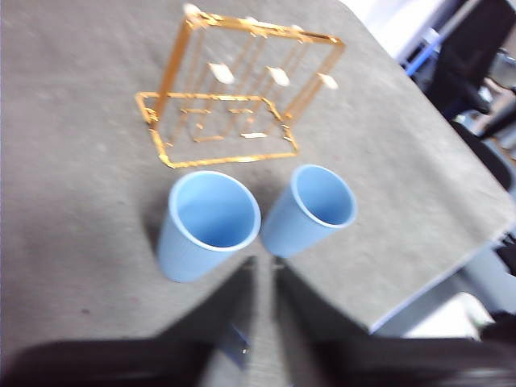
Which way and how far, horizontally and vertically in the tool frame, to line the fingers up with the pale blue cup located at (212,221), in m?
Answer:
left: 0.055 meters, down: 0.093 meters
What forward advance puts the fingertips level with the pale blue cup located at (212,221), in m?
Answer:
0.241 meters
